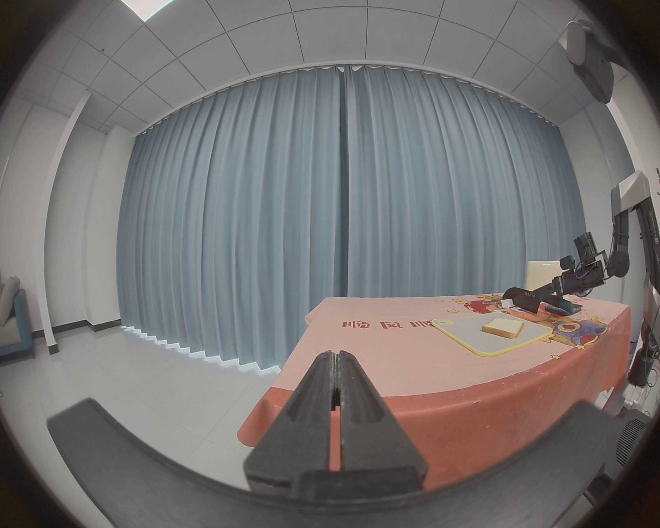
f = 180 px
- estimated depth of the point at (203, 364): 49.6 in.
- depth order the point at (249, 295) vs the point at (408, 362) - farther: The point at (249, 295).
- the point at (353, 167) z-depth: 46.1 in.
